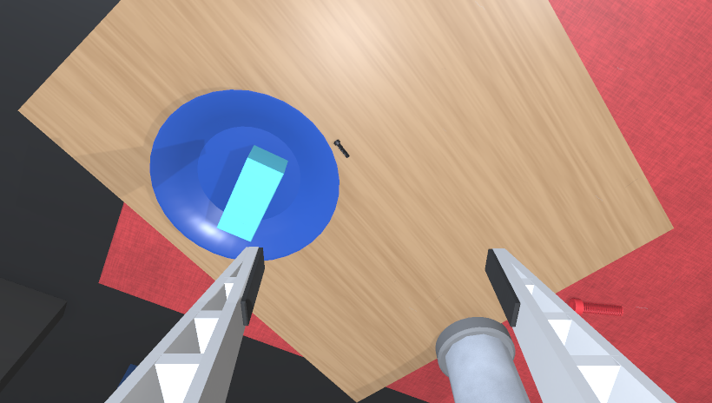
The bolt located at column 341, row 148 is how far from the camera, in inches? 16.8 inches
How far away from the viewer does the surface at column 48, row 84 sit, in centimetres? 40.1 centimetres
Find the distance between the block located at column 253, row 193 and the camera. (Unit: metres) 0.410 metres
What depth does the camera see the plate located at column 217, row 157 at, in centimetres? 43.0 centimetres
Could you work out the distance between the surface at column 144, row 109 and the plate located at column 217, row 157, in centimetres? 7.6 centimetres
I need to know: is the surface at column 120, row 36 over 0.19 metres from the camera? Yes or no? yes
